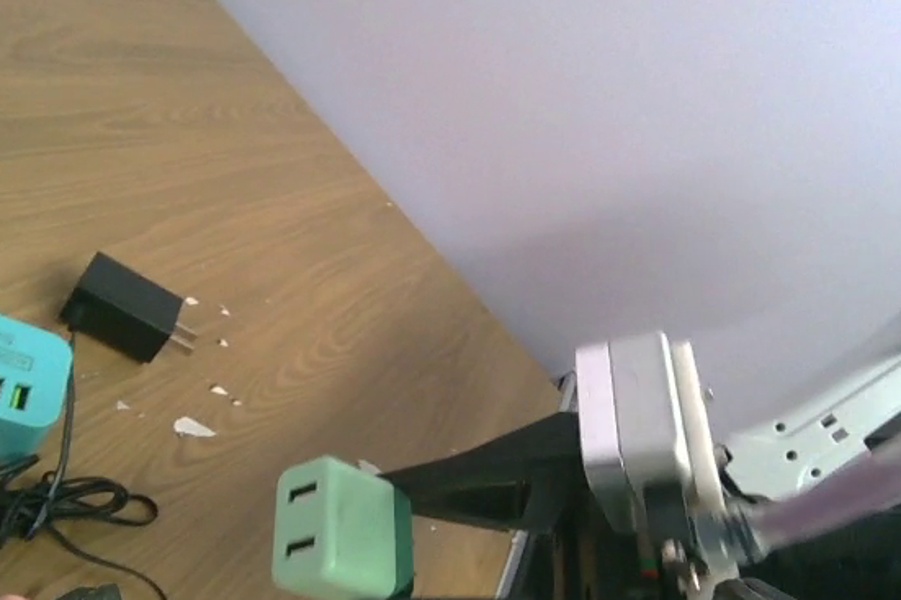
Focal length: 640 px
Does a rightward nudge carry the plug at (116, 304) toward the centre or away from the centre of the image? Toward the centre.
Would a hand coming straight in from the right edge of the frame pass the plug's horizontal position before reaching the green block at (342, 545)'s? No.
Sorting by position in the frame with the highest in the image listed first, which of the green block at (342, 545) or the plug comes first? The plug.
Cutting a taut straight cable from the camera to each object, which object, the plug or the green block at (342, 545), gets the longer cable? The plug.
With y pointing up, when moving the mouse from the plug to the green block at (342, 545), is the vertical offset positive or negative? Negative.
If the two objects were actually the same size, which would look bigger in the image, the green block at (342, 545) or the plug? The green block.
